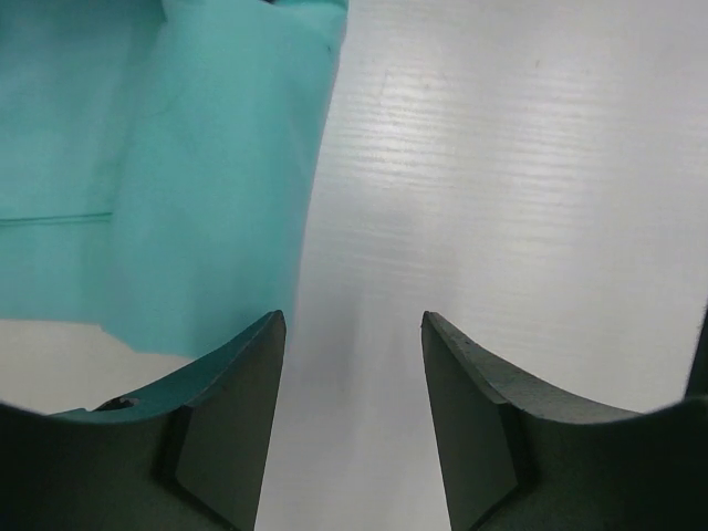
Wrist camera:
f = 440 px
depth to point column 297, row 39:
18.0 cm
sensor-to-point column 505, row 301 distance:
21.3 cm
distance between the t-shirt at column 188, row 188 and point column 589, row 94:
18.2 cm
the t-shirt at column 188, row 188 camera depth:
18.0 cm
